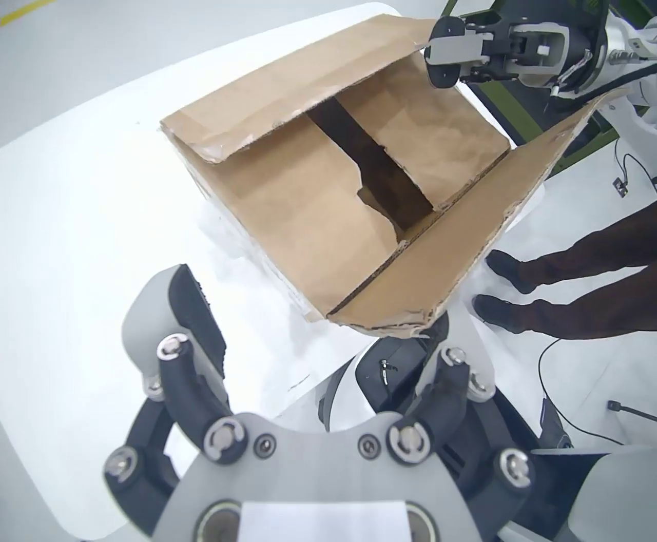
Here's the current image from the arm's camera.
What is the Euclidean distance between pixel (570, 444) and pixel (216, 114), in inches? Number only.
44.9

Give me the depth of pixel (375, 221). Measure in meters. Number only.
0.233

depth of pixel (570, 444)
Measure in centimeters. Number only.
64.4

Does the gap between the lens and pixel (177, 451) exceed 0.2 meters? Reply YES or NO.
YES

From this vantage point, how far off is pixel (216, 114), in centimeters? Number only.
21.4

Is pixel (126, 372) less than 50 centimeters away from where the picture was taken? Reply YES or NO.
YES

